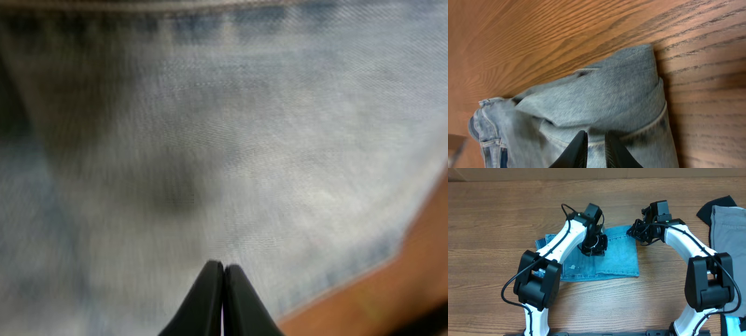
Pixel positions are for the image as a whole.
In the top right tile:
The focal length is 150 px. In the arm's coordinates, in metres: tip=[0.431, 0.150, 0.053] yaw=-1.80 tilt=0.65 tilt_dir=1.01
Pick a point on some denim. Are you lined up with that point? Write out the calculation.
Denim: at (601, 93)
Going straight down, the gripper lands at: (614, 123)
Offset right in the image ≈ -0.011 m
Offset up in the image ≈ 0.022 m
Image right, in the arm's axes = (cos(yaw), sin(yaw)) = (cos(-1.80), sin(-1.80)) = (-0.227, -0.974)
Image up, in the arm's axes = (-sin(yaw), cos(yaw)) = (0.974, -0.227)
Move = offset right × image right + offset up × image up = -0.011 × (-0.227, -0.974) + 0.022 × (0.974, -0.227) = (0.024, 0.006) m
Target = tip + move = (0.431, 0.150) + (0.024, 0.006) = (0.455, 0.156) m
Distance to move = √(0.024² + 0.006²) = 0.025 m
Lined up (within 0.02 m)? 0.025 ≥ 0.02, so no
